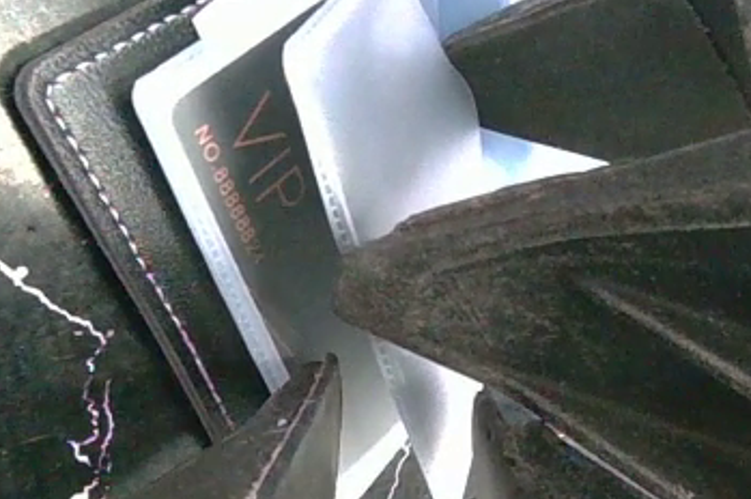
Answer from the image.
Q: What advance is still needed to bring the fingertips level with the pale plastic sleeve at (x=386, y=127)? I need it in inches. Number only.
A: 0.7
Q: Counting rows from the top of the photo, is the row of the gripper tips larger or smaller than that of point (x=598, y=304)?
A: larger
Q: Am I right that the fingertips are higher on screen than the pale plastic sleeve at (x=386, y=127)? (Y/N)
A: N
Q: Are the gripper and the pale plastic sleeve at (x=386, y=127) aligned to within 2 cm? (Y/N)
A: N
